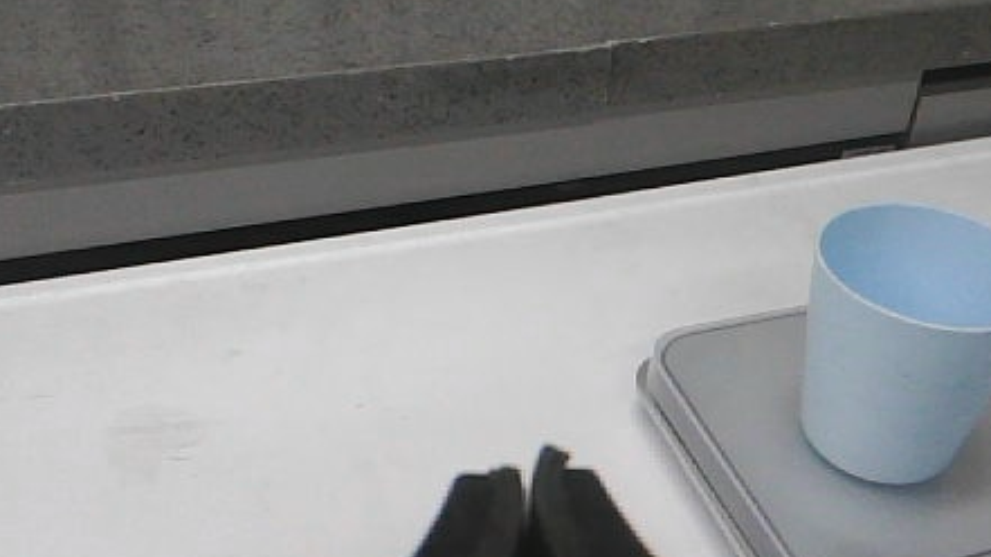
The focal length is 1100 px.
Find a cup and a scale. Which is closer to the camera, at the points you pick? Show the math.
Cup: pixel (917, 340), depth ~ 35.4 cm
Scale: pixel (971, 542), depth ~ 39.0 cm
Compare the depths: 35.4 < 39.0
Closer: cup
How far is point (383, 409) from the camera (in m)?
0.484
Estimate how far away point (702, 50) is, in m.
0.596
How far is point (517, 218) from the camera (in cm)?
61.5
